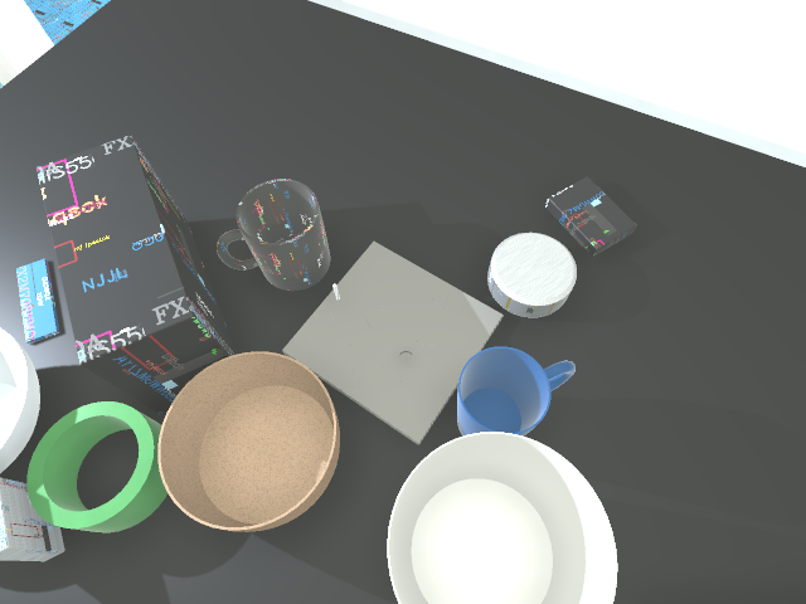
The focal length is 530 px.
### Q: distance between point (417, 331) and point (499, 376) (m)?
roughly 0.094 m

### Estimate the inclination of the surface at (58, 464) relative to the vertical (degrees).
roughly 0 degrees

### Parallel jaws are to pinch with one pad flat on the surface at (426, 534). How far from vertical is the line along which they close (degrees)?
roughly 0 degrees

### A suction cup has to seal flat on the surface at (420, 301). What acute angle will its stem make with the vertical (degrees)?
roughly 0 degrees

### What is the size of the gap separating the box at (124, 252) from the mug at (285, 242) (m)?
roughly 0.023 m

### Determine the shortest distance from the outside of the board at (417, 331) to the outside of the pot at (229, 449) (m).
roughly 0.015 m

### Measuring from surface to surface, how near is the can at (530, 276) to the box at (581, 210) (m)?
roughly 0.035 m

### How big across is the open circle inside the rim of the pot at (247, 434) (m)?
roughly 0.136 m

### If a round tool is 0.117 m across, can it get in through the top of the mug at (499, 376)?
no

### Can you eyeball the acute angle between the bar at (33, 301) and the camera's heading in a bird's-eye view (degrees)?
roughly 23 degrees

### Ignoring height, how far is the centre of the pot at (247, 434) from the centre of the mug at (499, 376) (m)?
roughly 0.203 m

